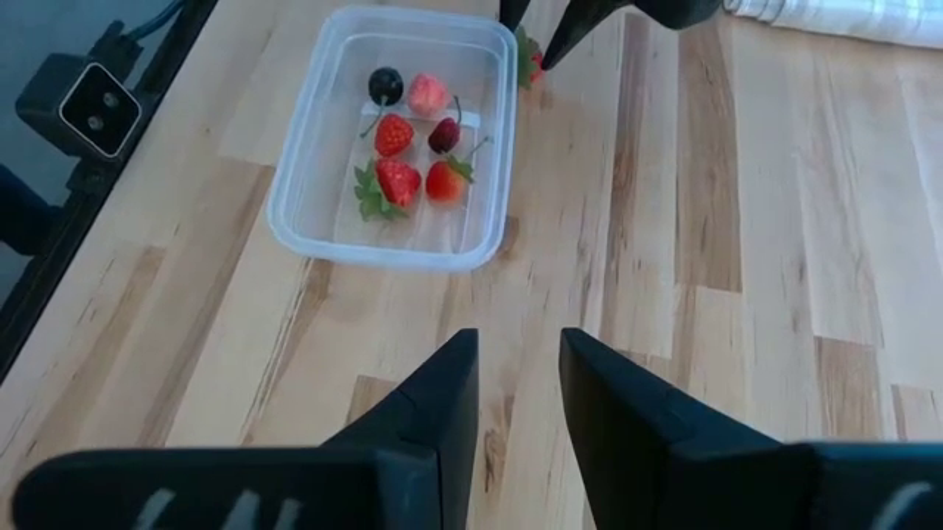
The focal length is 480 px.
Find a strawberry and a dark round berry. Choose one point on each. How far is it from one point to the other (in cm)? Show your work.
Strawberry: pixel (428, 97), depth ≈ 31.7 cm
Dark round berry: pixel (385, 87), depth ≈ 32.0 cm
Offset across the image ≈ 3.0 cm
Depth offset = 32.0 - 31.7 = 0.3 cm
Distance = sqrt(offset across the image^2 + depth offset^2) = sqrt(3.0^2 + 0.3^2) = 3.0 cm
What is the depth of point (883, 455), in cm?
3.5
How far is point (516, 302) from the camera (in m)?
0.287
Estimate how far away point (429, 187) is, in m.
0.303
